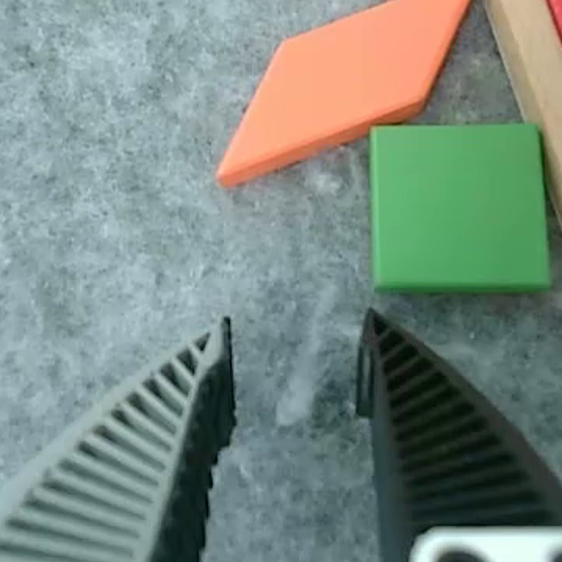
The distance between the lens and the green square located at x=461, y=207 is 14.5 cm.
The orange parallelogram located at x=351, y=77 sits 15.6 cm from the camera.
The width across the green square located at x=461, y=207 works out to 3.6 cm.
